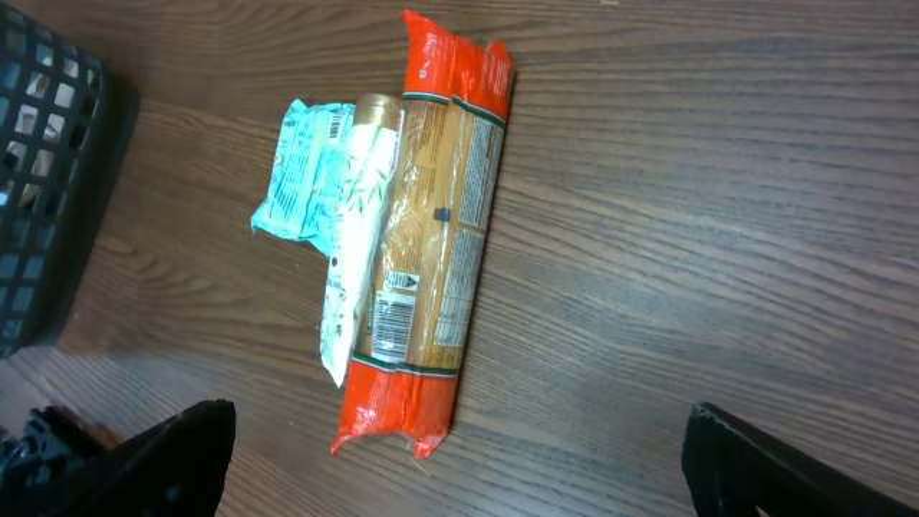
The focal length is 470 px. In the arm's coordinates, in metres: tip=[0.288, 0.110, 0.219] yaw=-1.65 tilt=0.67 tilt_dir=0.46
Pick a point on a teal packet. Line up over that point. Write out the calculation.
Teal packet: pixel (295, 214)
Spot straight below the gripper: (587, 354)
Error right in the picture ≈ -0.223 m
Error up in the picture ≈ 0.106 m
Picture right, in the arm's axes = (cos(yaw), sin(yaw)) = (cos(-1.65), sin(-1.65)) = (-0.079, -0.997)
Picture up, in the arm's axes = (-sin(yaw), cos(yaw)) = (0.997, -0.079)
Move = error right × picture right + error up × picture up = -0.223 × (-0.079, -0.997) + 0.106 × (0.997, -0.079) = (0.123, 0.214) m
Goal = tip + move = (0.288, 0.110) + (0.123, 0.214) = (0.411, 0.324) m
Distance to move = √(0.123² + 0.214²) = 0.247 m
Lined up already (within 0.02 m)? 0.247 ≥ 0.02, so no
